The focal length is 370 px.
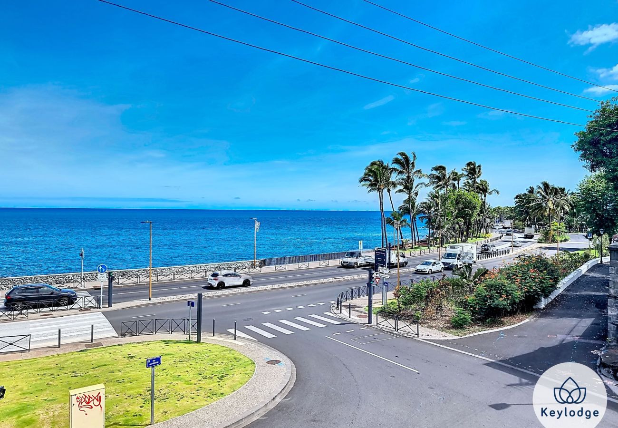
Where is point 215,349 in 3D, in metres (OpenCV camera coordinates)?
(-4.37, 6.32, 17.17)

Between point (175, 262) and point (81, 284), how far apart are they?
42.2 meters

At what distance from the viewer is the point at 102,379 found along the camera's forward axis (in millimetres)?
13117

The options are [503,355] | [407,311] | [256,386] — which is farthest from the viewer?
[407,311]

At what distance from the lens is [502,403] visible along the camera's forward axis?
1165cm

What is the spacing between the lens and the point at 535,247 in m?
76.4

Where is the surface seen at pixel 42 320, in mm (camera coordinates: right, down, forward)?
(-16930, 6739, 23391)

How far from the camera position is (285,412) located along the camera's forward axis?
11.5 metres

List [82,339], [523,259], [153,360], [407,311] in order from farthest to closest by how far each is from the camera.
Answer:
1. [523,259]
2. [407,311]
3. [82,339]
4. [153,360]

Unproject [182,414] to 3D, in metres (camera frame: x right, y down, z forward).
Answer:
(-3.77, 5.97, 10.96)

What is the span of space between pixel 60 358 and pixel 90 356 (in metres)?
1.26

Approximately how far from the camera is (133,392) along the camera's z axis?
40.2 ft

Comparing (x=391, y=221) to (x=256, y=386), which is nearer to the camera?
(x=256, y=386)

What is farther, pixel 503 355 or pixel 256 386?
pixel 503 355

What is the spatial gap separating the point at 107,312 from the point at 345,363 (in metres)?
18.4

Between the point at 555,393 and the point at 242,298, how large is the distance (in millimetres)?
22489

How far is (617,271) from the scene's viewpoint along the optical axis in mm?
16172

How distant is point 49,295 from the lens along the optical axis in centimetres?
2659

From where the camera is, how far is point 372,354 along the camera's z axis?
669 inches

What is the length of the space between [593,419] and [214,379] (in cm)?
1209

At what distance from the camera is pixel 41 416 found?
409 inches

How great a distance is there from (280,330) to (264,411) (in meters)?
9.59
